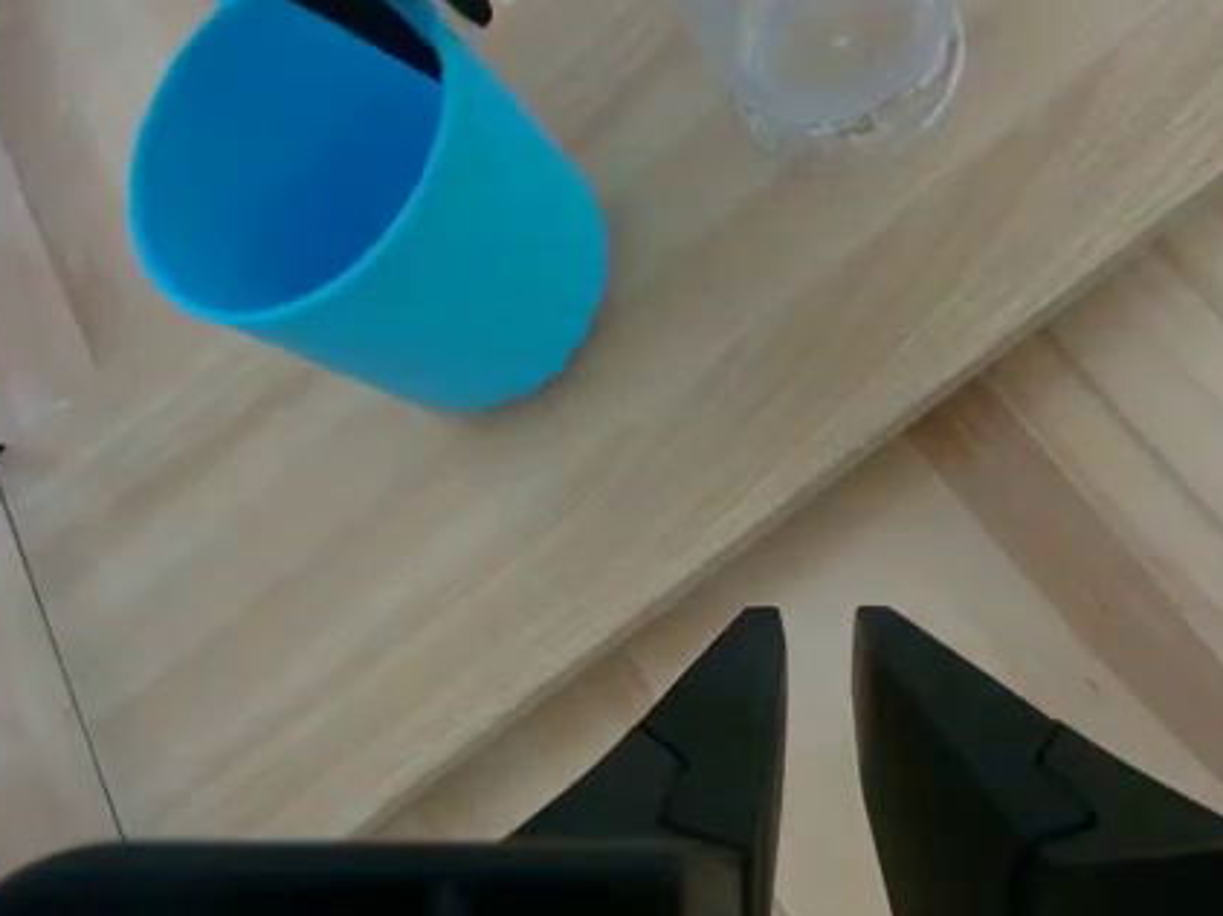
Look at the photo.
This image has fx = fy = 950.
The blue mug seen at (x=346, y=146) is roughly 7.8 centimeters across.
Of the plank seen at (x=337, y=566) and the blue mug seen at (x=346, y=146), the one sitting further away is the plank.
